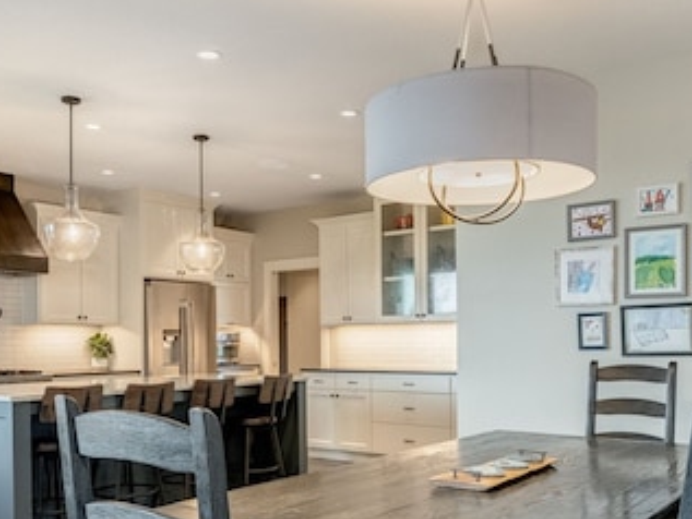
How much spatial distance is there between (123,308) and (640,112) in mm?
5021

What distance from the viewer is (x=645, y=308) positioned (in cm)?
402

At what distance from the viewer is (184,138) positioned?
5.63m

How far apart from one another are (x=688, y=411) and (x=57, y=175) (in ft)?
17.8

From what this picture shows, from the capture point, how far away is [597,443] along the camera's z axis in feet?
9.66

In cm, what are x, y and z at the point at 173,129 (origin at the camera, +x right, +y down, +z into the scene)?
(-121, -88, 540)

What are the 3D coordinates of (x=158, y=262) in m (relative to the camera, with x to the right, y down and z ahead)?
(-1.85, 0.05, 7.43)

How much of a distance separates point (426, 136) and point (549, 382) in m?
2.59

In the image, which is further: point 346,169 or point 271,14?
point 346,169

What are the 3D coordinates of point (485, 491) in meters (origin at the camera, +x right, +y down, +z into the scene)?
(0.38, 0.63, 1.99)

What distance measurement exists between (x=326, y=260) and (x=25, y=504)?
4.32 m

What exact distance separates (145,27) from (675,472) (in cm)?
298

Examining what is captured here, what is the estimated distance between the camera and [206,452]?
3.37ft

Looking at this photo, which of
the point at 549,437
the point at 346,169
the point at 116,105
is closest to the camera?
the point at 549,437

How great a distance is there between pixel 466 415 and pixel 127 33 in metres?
2.77

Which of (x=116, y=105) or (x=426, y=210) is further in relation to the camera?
(x=426, y=210)

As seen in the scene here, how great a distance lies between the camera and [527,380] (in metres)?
4.33

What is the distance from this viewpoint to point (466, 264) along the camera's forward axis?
4.64 metres

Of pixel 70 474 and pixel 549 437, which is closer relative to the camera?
pixel 70 474

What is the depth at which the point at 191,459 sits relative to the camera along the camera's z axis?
1.05 m

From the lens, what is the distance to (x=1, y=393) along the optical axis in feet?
13.3

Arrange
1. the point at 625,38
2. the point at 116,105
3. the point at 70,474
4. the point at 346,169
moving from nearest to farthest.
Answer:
the point at 70,474 < the point at 625,38 < the point at 116,105 < the point at 346,169

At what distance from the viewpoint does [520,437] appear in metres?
3.13
